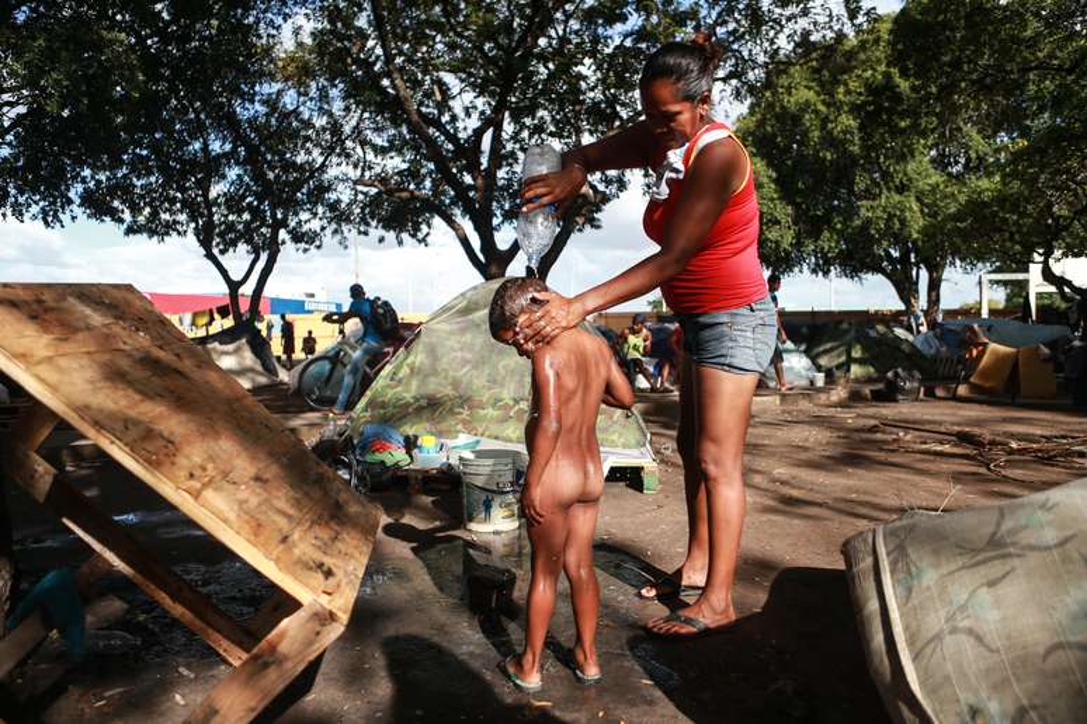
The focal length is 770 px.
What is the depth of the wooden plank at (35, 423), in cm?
226.4
